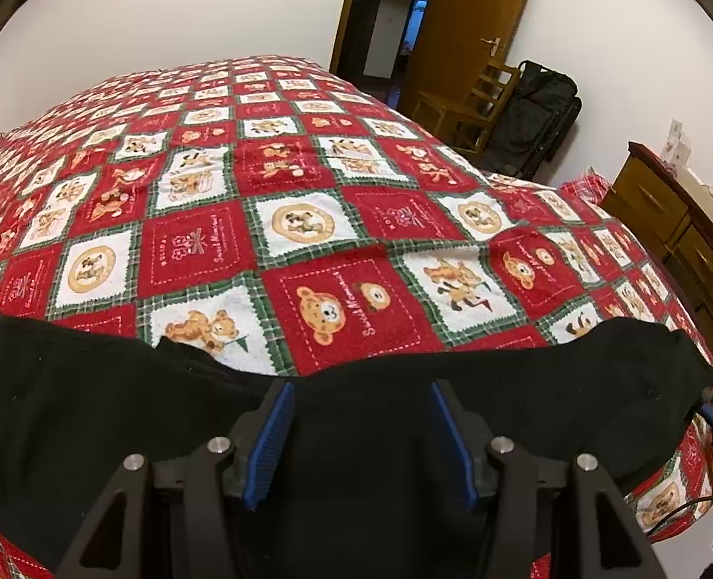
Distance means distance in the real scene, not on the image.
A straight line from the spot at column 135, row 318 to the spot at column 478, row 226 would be 32 centimeters long.
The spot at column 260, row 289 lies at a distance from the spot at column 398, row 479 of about 14 centimeters.
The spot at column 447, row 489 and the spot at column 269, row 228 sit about 22 centimeters from each other.
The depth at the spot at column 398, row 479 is 10 centimeters.
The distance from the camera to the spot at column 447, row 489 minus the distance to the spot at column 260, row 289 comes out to -10 centimeters.
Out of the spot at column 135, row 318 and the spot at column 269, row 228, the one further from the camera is the spot at column 269, row 228.
